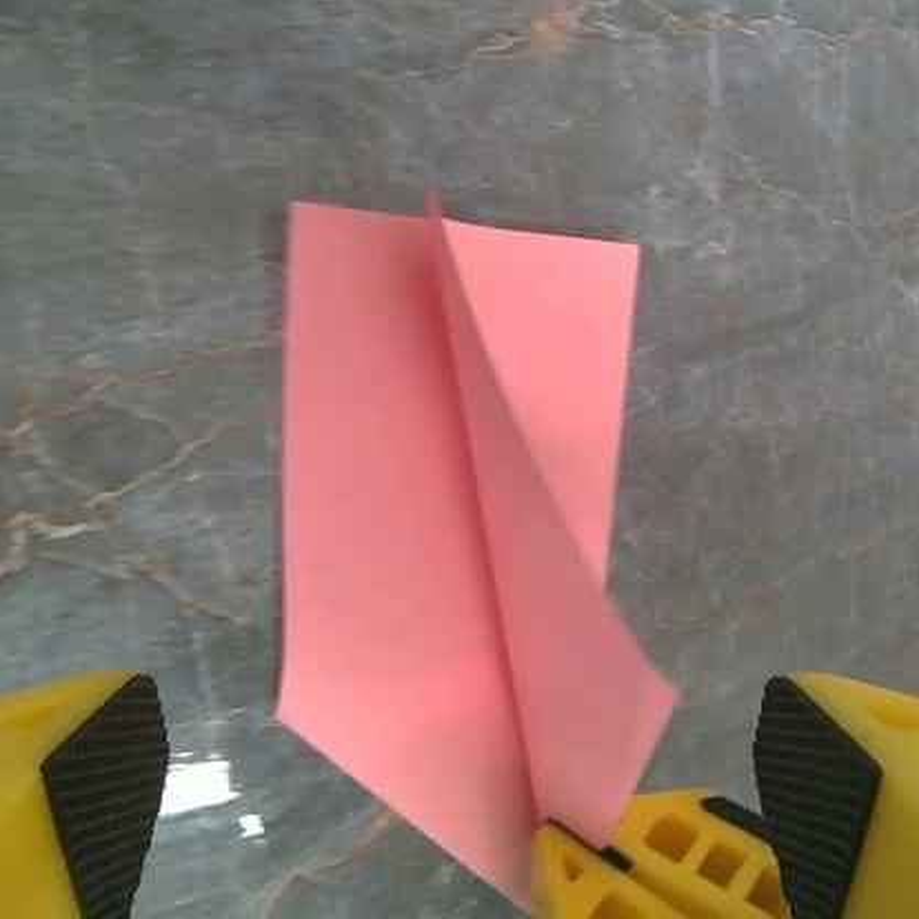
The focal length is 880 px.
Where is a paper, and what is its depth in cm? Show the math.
Position in the image: (467, 669)
Endpoints: (472, 868), (485, 228)
Span in pixels = √((485 − 472)² + (868 − 228)²) = 640 px
Actual span ≈ 15.4 cm
Depth = focal length × actual span / span in pixels = 880 × 15.4 / 640 = 21.2 cm
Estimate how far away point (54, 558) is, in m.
0.14
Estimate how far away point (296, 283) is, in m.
0.17
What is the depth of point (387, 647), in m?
0.19
